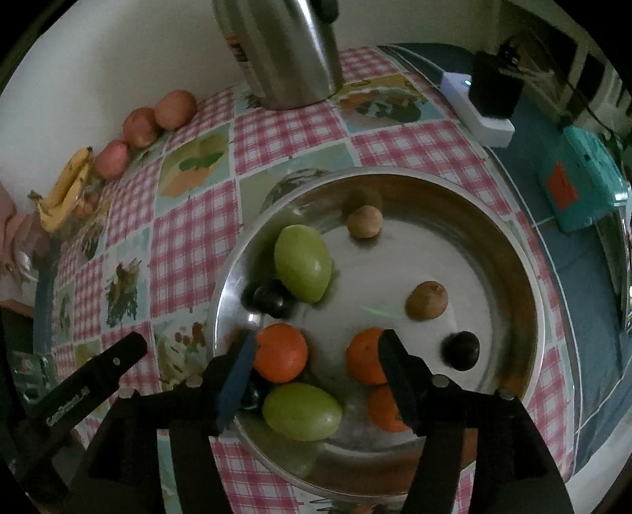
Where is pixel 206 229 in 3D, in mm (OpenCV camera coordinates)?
(-106, -41, 220)

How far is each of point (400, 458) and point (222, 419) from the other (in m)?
0.14

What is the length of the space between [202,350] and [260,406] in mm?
81

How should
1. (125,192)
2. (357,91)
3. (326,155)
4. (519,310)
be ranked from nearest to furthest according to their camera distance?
(519,310), (326,155), (357,91), (125,192)

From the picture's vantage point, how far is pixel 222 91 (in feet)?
1.02

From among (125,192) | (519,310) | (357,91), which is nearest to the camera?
(519,310)

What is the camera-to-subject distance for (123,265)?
24.1 centimetres

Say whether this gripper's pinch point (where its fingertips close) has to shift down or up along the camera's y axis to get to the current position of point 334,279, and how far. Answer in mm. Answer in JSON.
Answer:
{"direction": "up", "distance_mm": 31}

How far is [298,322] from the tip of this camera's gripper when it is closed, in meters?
0.05

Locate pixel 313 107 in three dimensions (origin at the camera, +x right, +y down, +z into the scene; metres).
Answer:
(-0.002, -0.198, 0.245)

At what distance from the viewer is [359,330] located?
0.543 ft

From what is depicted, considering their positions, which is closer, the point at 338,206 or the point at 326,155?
the point at 338,206

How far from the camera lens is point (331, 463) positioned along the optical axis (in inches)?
5.04

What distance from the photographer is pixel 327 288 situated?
0.586 feet

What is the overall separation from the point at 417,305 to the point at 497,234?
7.9 centimetres

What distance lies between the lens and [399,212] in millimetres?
175

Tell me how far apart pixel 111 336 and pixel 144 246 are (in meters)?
0.12

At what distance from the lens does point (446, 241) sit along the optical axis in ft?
0.54

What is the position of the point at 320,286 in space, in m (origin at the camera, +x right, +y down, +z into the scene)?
(0.004, 0.010, 0.158)

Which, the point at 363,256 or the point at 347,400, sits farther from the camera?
the point at 363,256

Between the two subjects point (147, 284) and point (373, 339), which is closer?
point (373, 339)

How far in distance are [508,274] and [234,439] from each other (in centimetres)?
24.7

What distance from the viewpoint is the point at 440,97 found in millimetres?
211

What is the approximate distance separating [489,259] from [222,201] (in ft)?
0.80

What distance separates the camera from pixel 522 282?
0.12m

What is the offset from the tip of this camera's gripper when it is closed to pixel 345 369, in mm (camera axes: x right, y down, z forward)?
(21, 32, 30)

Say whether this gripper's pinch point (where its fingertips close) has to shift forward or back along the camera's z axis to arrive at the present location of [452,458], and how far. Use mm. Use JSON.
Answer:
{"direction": "back", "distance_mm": 91}
